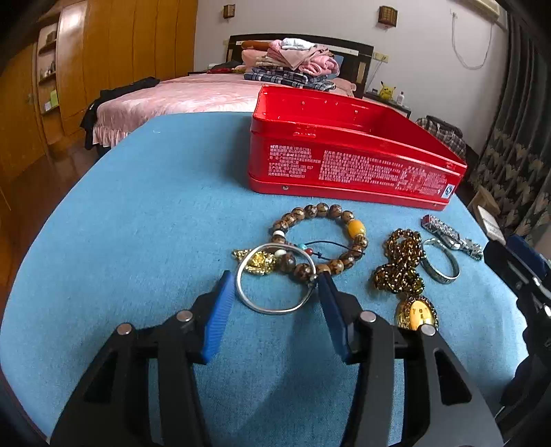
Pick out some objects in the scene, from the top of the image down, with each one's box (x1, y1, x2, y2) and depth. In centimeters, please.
bed: [92, 34, 373, 148], 79.8 cm
folded clothes stack: [242, 38, 340, 91], 99.7 cm
red box: [248, 86, 467, 210], 15.1 cm
brown beaded pendant necklace: [232, 203, 368, 282], 12.8 cm
brown beaded pendant necklace: [373, 228, 439, 330], 13.6 cm
gold ornament: [231, 249, 277, 275], 12.8 cm
gold ornament: [397, 295, 439, 330], 10.6 cm

